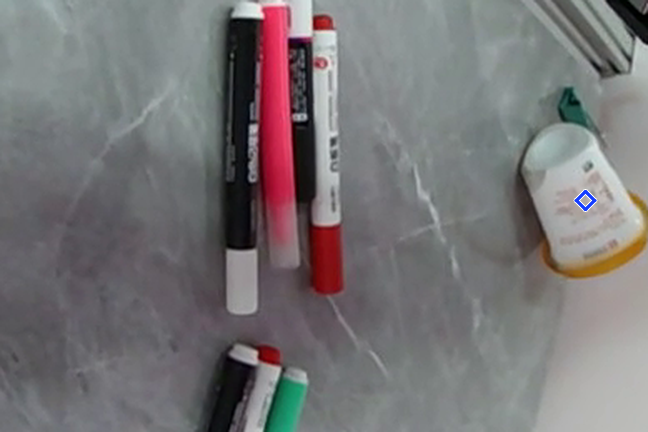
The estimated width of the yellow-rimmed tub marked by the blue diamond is 7.4 centimeters.
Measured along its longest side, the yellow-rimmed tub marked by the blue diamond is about 12.6 centimeters.
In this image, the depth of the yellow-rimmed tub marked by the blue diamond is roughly 53.6 centimeters.
